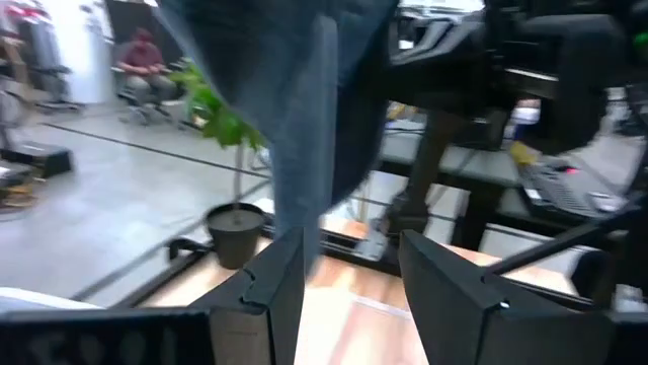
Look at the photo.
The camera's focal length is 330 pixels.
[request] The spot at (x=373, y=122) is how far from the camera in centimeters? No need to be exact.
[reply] Close to 22 centimetres.
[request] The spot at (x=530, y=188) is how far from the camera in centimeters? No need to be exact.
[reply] Close to 92 centimetres.
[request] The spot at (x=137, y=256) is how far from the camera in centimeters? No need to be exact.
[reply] Close to 208 centimetres.
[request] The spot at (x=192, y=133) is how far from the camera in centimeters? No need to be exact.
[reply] Close to 476 centimetres.
